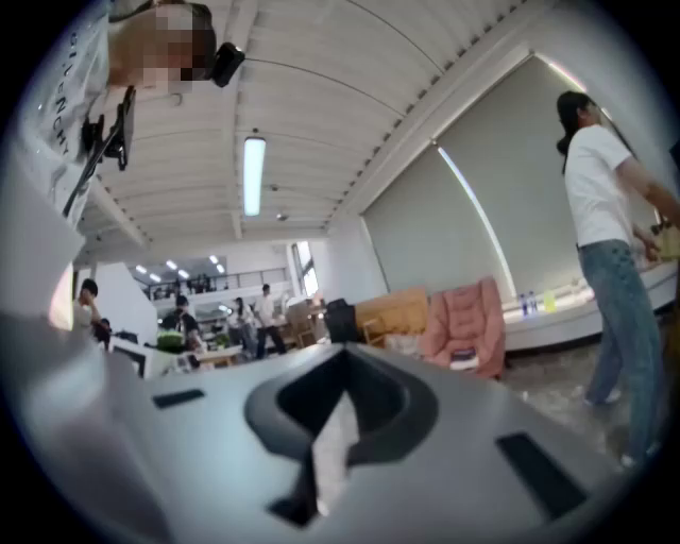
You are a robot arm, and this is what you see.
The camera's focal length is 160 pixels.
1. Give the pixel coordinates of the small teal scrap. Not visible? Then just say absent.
absent
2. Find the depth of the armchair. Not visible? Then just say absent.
approx. 1.13 metres
